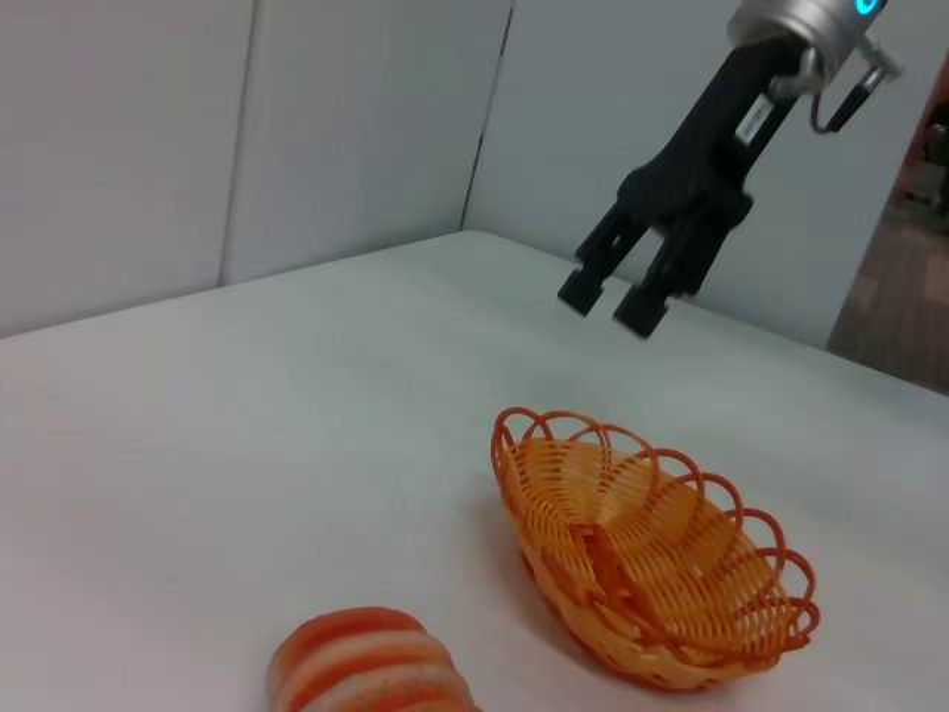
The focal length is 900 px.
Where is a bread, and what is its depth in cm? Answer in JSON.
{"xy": [372, 669], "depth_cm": 26.2}
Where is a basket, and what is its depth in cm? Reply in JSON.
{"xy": [653, 564], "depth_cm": 39.0}
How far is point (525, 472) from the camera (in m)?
0.419
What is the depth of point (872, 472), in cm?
59.0
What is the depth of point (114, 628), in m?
0.309
